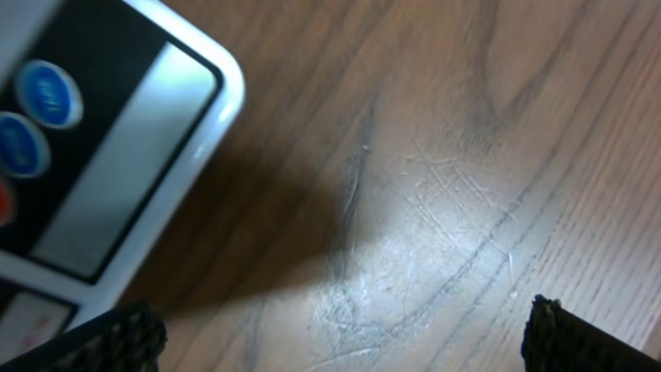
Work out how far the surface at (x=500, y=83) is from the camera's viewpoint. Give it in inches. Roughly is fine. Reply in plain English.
The depth of the surface at (x=500, y=83) is 6 inches.
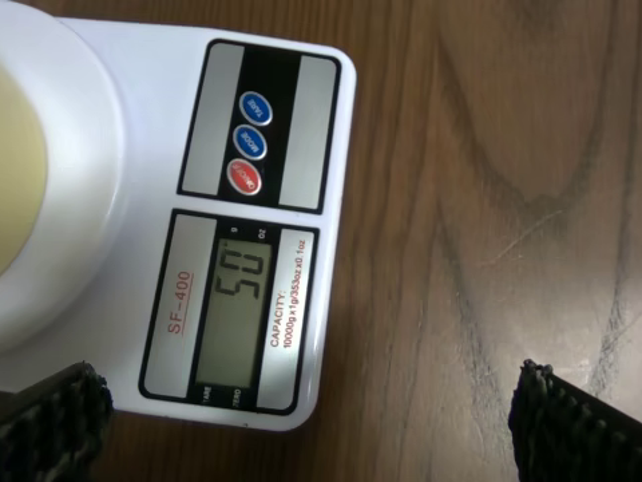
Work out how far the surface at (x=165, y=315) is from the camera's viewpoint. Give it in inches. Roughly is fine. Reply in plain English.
The depth of the surface at (x=165, y=315) is 6 inches.
